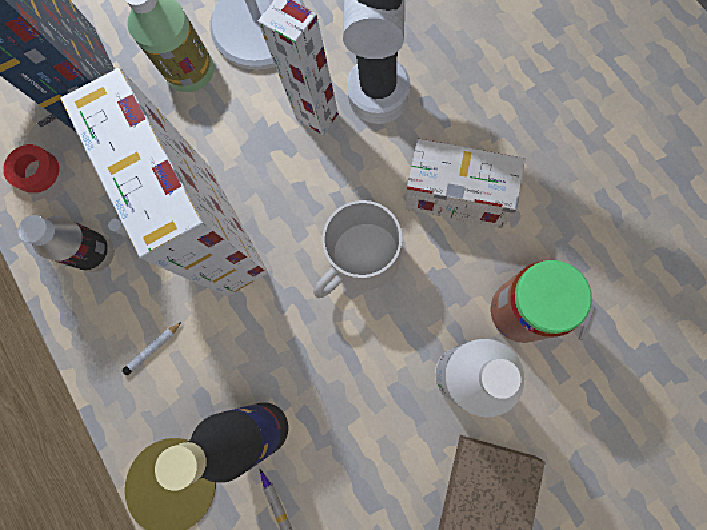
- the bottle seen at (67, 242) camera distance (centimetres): 55.3
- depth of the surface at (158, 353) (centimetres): 60.1
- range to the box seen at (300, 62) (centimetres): 49.2
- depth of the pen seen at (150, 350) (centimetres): 59.2
